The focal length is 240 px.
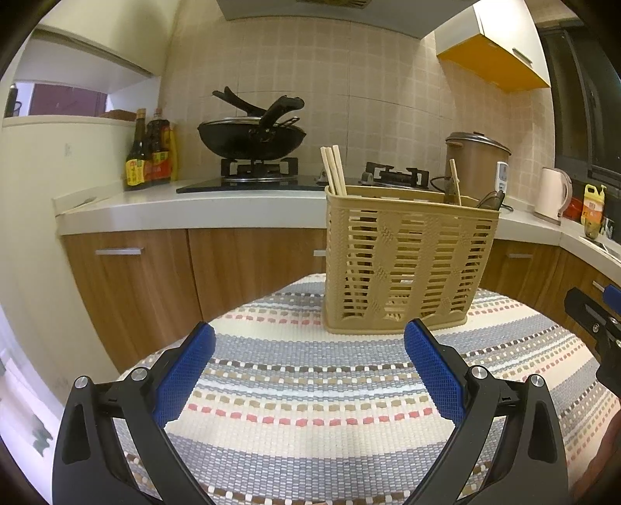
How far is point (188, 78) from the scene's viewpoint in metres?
0.695

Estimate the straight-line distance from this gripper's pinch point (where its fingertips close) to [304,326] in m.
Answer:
0.133

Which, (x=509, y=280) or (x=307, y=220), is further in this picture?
(x=509, y=280)

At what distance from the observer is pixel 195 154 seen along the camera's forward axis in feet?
2.741

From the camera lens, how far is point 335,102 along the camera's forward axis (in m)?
0.804

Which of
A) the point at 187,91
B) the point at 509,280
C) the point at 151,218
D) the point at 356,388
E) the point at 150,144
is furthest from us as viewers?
the point at 187,91

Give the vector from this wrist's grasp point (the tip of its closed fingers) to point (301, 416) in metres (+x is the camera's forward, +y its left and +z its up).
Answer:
(0.025, 0.006, -0.088)

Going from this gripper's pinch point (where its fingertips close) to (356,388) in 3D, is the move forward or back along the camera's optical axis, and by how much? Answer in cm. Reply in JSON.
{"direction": "forward", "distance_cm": 4.9}

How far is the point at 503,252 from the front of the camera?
0.456 m

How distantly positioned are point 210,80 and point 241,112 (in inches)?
8.70

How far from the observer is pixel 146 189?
581 mm

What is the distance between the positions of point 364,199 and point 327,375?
0.155 metres

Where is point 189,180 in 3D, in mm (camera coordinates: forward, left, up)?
(782, 449, 288)

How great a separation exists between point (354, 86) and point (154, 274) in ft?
3.133

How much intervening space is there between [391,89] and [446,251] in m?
0.941

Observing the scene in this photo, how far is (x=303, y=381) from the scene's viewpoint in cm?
18.8

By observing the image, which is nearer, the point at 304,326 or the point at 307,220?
the point at 304,326

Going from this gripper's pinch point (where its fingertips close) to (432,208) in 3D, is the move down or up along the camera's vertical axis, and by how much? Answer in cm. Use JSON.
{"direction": "up", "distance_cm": 7.7}

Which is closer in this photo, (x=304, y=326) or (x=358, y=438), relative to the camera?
(x=358, y=438)

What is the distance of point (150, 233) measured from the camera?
1.219 ft

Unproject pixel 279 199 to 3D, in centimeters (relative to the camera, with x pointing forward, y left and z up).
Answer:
(36.1, 4.8, 9.0)

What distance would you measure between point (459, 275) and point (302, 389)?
0.629ft

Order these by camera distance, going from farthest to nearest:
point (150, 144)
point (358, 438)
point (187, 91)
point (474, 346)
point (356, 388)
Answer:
point (187, 91), point (150, 144), point (474, 346), point (356, 388), point (358, 438)

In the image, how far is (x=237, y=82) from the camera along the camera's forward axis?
2.421 feet

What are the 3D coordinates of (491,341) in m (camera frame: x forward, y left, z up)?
(0.210, -0.216, -0.099)

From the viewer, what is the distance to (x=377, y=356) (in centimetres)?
21.3

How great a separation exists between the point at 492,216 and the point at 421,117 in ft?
3.011
